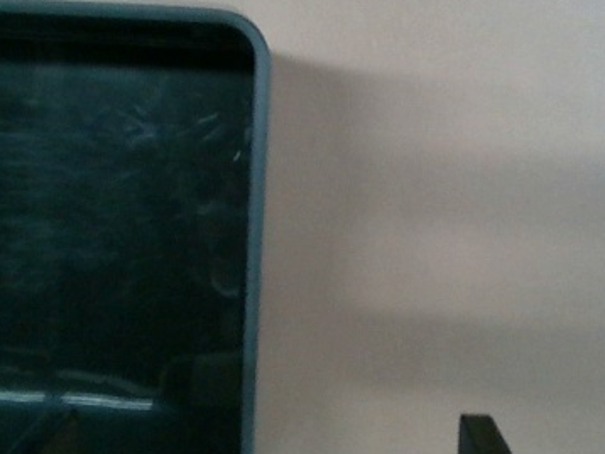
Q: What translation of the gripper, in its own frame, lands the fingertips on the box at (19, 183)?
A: 0.12 meters to the left, 0.05 meters up and 0.14 meters forward
